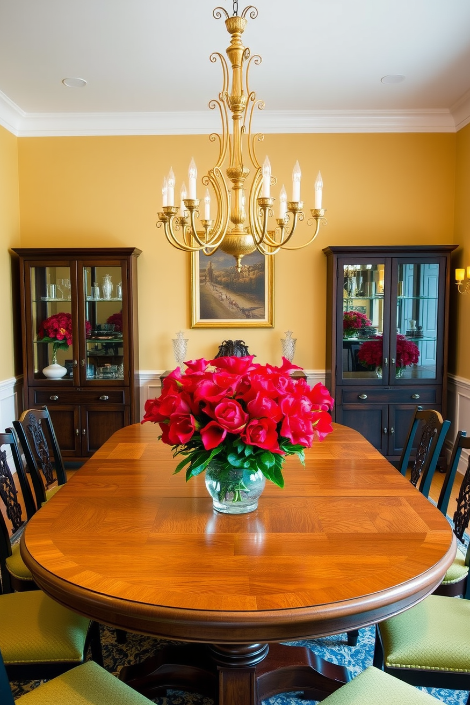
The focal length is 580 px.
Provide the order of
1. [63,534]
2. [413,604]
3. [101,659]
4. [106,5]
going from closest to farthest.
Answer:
[413,604]
[63,534]
[101,659]
[106,5]

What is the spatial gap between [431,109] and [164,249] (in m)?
2.50

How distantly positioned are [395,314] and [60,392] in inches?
110

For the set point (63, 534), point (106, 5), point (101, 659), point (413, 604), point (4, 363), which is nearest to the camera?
point (413, 604)

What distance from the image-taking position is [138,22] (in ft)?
10.8

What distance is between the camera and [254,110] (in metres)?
4.74

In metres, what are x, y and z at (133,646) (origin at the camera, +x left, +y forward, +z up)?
(0.42, 2.35, -1.22)

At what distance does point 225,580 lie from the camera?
1.35m

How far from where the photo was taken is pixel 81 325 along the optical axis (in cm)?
467

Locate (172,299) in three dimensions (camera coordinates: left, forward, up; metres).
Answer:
(0.55, 5.02, 0.46)

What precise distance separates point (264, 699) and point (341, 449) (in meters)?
1.10

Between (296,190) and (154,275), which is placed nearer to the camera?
(296,190)

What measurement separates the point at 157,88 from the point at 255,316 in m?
1.93

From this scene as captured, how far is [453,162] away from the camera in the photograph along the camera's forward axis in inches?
195

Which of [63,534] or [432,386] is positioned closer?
[63,534]

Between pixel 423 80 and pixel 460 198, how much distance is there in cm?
107

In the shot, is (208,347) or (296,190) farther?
(208,347)

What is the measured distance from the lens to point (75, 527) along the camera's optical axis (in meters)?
1.70

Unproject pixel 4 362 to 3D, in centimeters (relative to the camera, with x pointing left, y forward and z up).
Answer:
(189, 469, -8)

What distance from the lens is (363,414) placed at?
4.70 m

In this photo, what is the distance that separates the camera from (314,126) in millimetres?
4908

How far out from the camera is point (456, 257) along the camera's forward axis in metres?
4.89

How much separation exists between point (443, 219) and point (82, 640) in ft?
14.7
